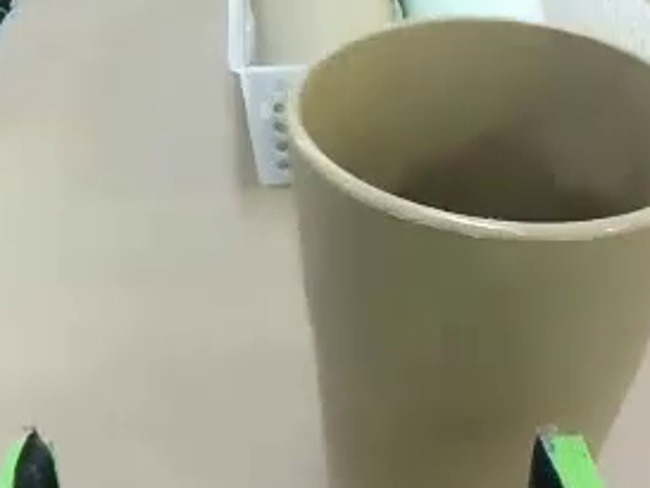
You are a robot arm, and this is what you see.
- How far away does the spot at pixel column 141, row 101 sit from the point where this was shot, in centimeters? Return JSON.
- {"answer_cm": 49.3}
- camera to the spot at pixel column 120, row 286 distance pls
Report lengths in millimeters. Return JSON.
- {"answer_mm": 364}
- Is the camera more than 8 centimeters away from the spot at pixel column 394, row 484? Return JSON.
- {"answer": true}
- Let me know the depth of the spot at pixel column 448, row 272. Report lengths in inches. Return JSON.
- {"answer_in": 5.4}
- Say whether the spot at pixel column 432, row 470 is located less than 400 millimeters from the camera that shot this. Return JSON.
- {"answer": true}
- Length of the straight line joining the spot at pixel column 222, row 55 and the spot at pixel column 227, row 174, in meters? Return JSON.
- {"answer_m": 0.135}
